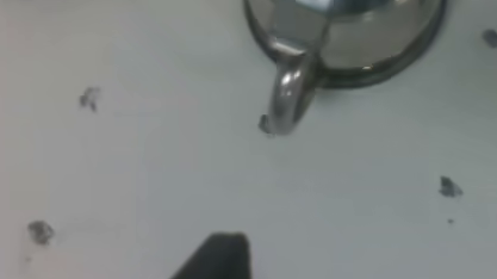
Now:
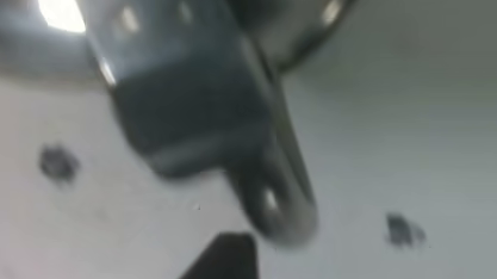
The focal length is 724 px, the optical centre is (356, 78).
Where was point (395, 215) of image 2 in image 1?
[445, 177]
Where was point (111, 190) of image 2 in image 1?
[289, 142]
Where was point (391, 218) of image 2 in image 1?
[443, 179]
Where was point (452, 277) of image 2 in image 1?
[476, 220]
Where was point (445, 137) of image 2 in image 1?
[477, 136]
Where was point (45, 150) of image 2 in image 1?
[258, 116]
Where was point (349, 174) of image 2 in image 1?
[420, 150]
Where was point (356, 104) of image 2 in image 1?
[428, 111]
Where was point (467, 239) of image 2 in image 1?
[487, 198]
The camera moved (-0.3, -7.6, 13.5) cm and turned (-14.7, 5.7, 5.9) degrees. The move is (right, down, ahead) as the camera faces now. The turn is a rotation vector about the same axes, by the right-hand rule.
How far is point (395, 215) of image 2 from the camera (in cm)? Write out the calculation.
In image 1: (445, 177)
Lens distortion: small
Without the rotation = (445, 177) rotated by (14.7, -5.7, -5.9) degrees = (372, -16)
Disparity in y = -16 − 215 = -231 px
Pixels from centre = -16 − 78 = -94 px
Depth = (focal length × move down − pixels from centre × move ahead) ÷ disparity = (724 × (-7.6) − (-94) × 13.5) ÷ (-231) = (-5502.4 − (-1269)) ÷ (-231) = -4233.4 ÷ (-231) = 18.3 cm
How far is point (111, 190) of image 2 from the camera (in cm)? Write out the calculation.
In image 1: (289, 142)
Lens distortion: small
Without the rotation = (289, 142) rotated by (14.7, -5.7, -5.9) degrees = (212, -35)
Disparity in y = -35 − 190 = -225 px
Pixels from centre = -35 − 78 = -113 px
Depth = (focal length × move down − pixels from centre × move ahead) ÷ disparity = (724 × (-7.6) − (-113) × 13.5) ÷ (-225) = (-5502.4 − (-1525.5)) ÷ (-225) = -3976.9 ÷ (-225) = 17.7 cm
